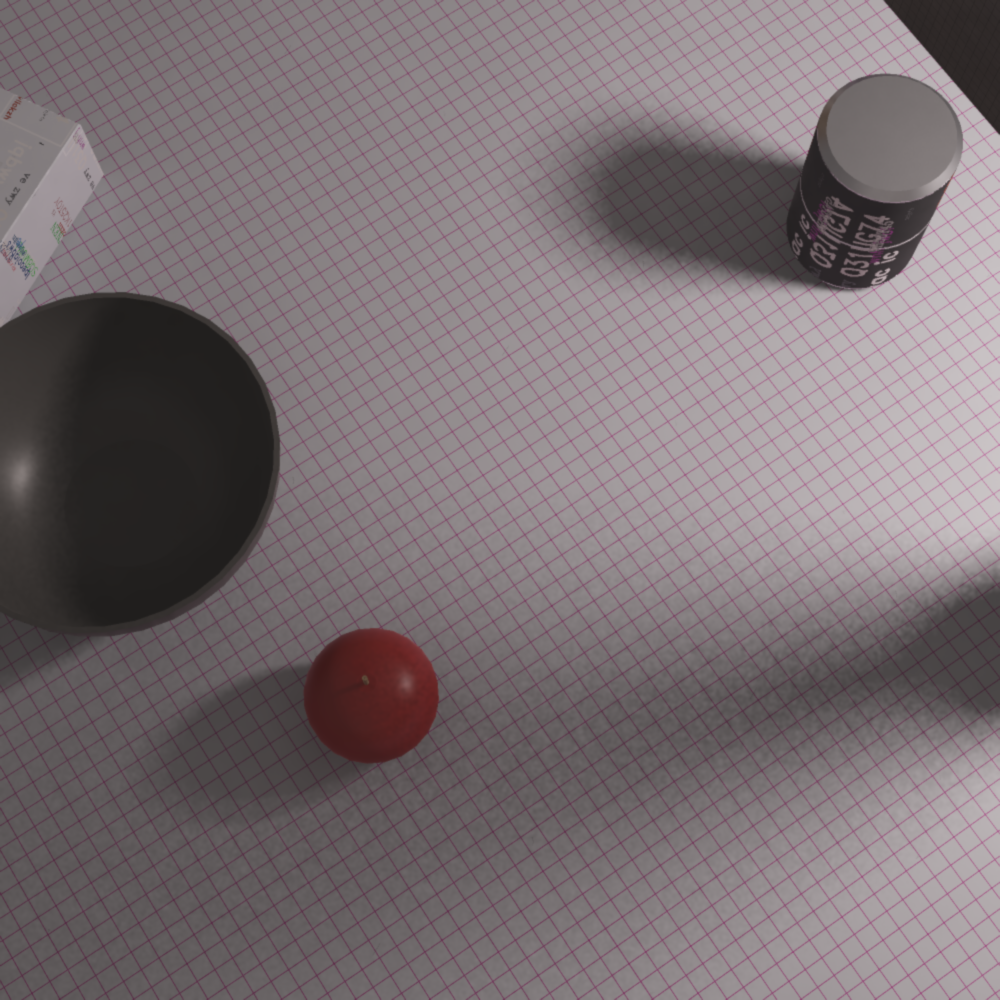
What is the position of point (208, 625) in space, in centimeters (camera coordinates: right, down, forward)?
(-15.4, 6.6, 88.9)

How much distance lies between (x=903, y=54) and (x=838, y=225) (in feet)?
0.57

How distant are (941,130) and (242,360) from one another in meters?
0.37

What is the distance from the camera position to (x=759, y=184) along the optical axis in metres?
0.97

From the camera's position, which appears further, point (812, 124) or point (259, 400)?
point (812, 124)

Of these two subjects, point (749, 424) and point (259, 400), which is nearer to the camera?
point (259, 400)

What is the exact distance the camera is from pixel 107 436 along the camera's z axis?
0.92 metres

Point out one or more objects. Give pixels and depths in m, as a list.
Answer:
- bowl (127, 463): 0.913 m

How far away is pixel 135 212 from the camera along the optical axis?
0.96 m

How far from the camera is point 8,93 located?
924 mm

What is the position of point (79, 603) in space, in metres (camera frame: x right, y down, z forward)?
(-0.218, 0.054, 0.872)

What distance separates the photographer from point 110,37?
1000mm

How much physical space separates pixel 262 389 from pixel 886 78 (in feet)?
1.17

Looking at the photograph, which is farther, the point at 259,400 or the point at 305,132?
the point at 305,132

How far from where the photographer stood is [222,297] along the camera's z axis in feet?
3.11

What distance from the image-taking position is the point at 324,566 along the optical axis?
35.37 inches

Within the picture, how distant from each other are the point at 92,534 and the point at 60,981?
0.754 feet

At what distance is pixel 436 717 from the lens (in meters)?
0.87
